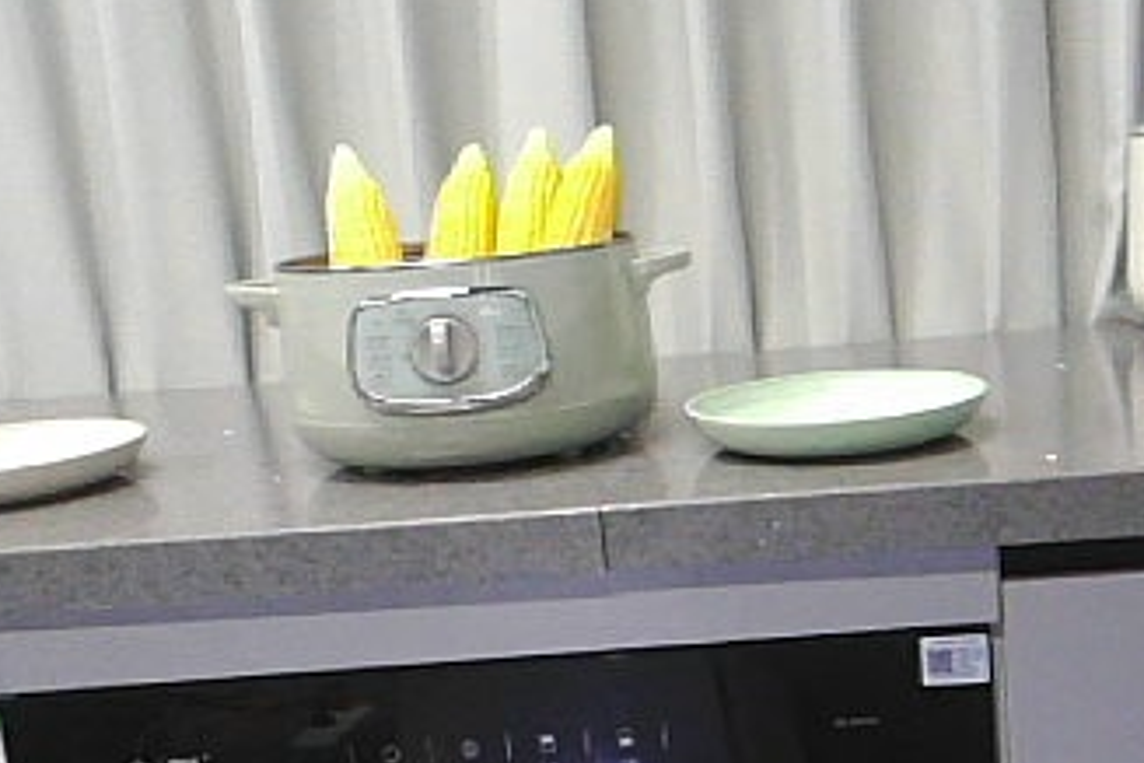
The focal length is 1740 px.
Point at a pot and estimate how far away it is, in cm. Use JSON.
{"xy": [509, 355], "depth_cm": 114.6}
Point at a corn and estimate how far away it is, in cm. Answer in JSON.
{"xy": [358, 222], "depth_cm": 128.1}
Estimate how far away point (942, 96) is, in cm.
160.9
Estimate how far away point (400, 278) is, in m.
1.14
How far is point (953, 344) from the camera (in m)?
1.63
